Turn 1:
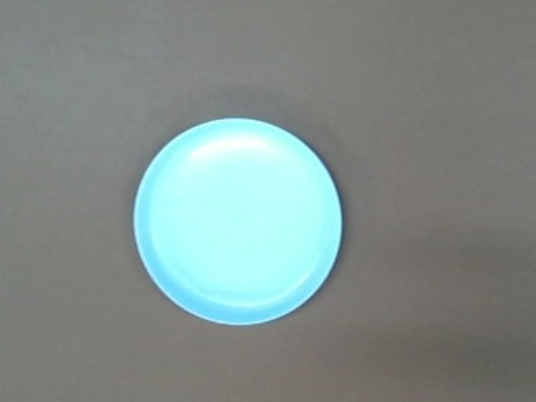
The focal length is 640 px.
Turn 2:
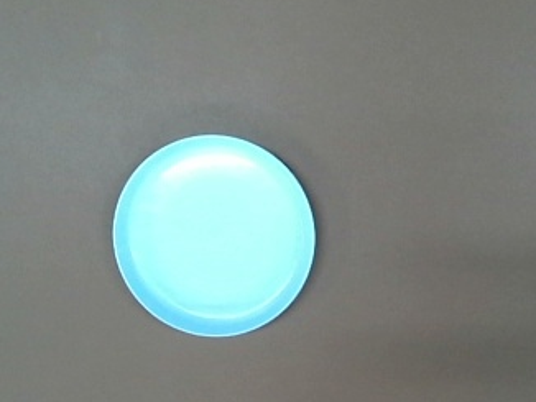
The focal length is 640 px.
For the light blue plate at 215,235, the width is 18.7 centimeters.
